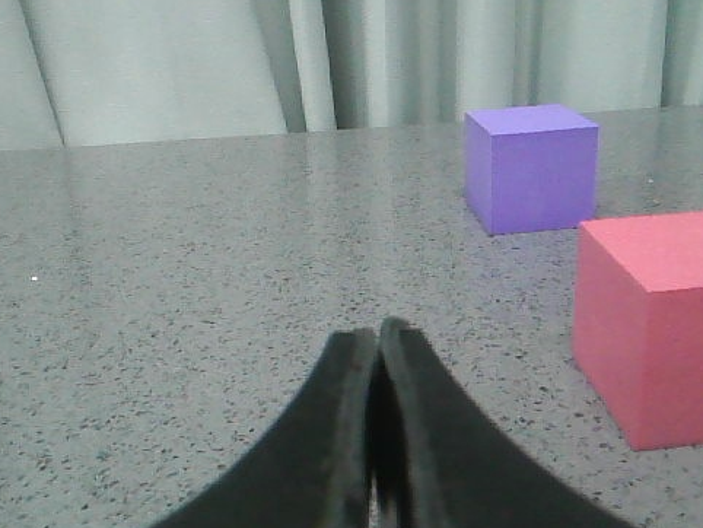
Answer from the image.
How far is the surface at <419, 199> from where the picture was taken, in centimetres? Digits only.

47.1

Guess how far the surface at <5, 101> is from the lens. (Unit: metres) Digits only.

0.618

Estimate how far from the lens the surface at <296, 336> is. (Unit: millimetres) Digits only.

320

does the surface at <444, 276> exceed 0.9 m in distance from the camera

no

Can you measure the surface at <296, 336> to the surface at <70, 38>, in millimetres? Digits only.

423

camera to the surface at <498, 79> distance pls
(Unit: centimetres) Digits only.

64.4

